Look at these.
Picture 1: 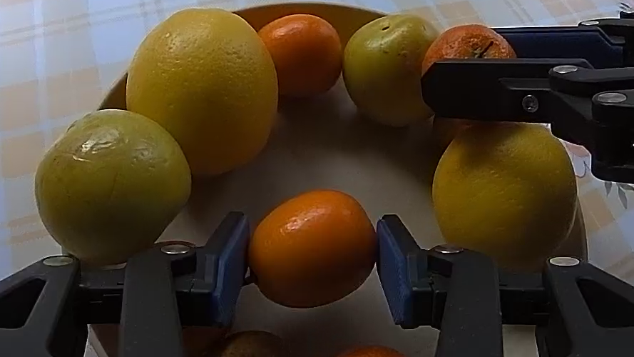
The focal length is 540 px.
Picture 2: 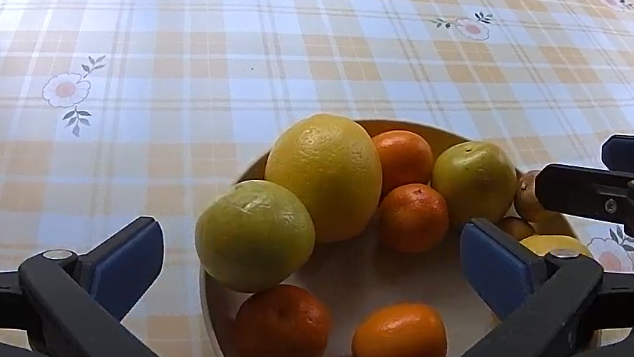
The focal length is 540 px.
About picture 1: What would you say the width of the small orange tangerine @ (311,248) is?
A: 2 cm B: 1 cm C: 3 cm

C

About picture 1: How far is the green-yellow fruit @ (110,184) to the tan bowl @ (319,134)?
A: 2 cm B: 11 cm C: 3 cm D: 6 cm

B

